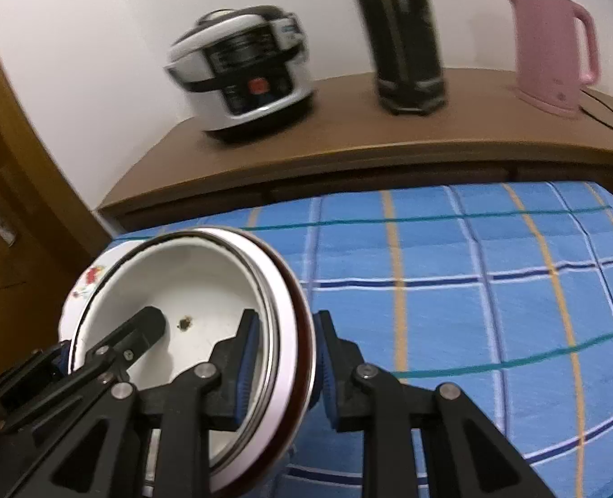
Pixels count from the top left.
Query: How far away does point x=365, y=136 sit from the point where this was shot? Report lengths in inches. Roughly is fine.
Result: Around 13in
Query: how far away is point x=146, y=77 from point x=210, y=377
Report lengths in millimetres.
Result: Around 794mm
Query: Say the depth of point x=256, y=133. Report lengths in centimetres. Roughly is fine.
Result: Around 40cm
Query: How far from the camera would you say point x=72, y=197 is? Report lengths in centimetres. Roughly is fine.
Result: Around 38cm
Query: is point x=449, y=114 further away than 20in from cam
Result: No
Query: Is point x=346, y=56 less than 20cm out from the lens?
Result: No
